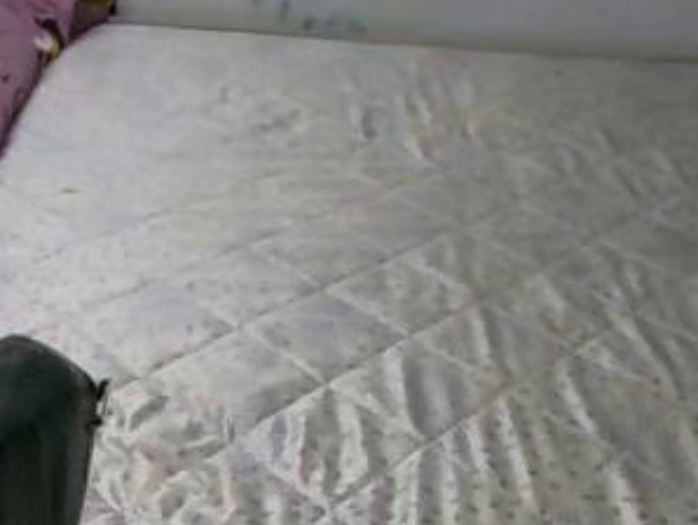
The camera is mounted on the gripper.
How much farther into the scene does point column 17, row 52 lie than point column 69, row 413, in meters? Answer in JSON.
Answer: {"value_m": 1.067}
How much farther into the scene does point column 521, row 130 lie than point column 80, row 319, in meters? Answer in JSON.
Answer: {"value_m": 0.404}
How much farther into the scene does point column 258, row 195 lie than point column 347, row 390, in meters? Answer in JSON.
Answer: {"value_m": 0.252}
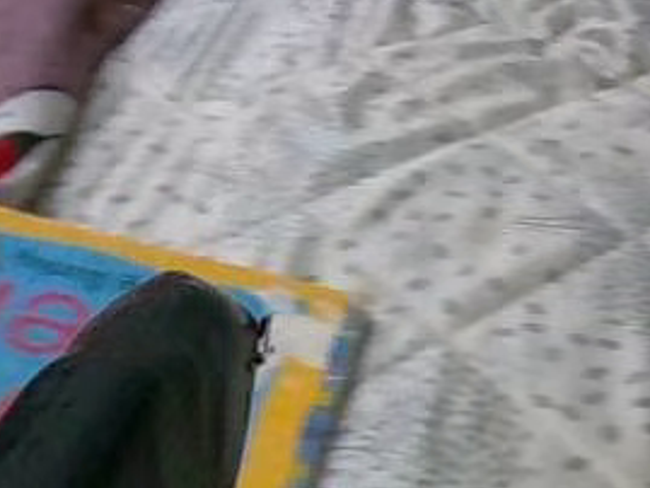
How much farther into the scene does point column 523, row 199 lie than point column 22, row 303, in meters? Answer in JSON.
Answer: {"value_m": 0.067}
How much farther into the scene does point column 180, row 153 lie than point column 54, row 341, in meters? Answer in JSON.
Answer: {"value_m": 0.115}
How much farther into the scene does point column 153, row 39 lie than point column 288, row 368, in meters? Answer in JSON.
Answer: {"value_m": 0.199}
